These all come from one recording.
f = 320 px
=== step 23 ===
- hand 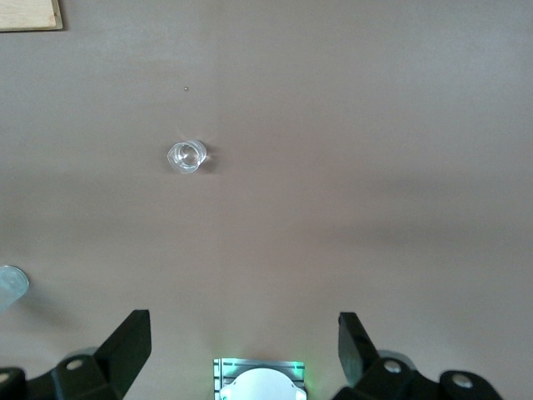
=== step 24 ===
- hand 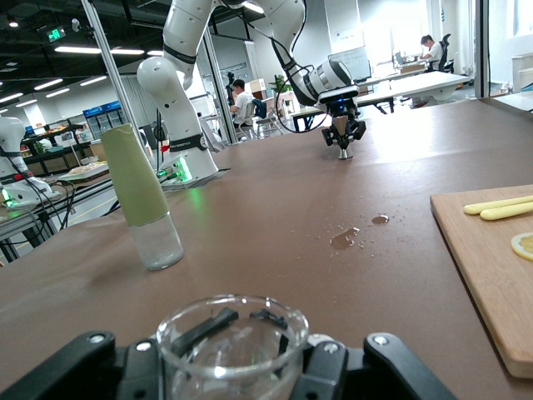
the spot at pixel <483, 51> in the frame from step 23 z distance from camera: 19.4 inches
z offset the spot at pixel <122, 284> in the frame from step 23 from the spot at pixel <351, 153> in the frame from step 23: 3.7 inches
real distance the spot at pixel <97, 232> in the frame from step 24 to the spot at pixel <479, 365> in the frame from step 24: 31.7 inches
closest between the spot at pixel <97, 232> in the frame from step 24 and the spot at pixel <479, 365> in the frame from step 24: The spot at pixel <479, 365> in the frame from step 24
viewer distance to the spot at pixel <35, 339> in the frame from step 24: 16.7 inches
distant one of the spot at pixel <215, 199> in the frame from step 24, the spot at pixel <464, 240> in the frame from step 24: The spot at pixel <215, 199> in the frame from step 24
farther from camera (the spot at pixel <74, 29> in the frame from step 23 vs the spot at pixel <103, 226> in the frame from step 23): The spot at pixel <103, 226> in the frame from step 23
